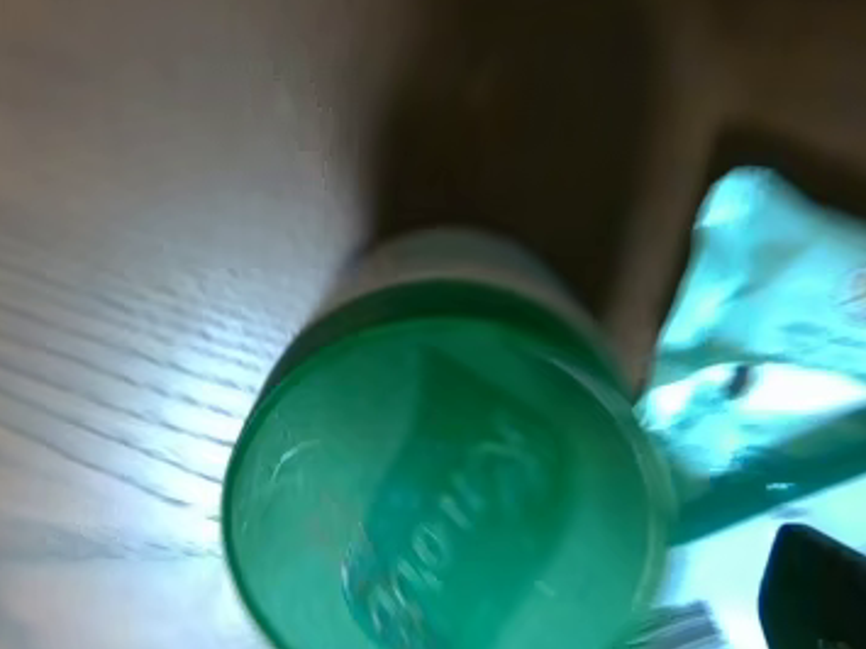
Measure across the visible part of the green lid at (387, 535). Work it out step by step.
Physical size ≈ 6.1 cm
Endpoints: (252, 610), (627, 405)
Size in the image = √((627 - 252)² + (610 - 405)²) = 427 px
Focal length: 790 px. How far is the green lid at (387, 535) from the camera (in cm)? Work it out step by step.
Depth = focal length · physical size / size in the image = 790 · 6.1 / 427 = 11.3 cm
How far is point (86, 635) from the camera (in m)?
0.226
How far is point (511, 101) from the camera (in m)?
0.178
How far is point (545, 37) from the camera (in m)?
0.174
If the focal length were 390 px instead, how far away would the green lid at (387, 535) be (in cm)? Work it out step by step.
Depth = focal length · physical size / size in the image = 390 · 6.1 / 427 = 5.6 cm
